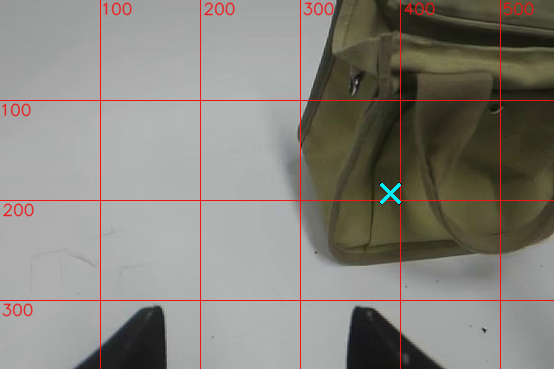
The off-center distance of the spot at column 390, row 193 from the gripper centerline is 4.1 in right.
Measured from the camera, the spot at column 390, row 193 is 13.9 in away.
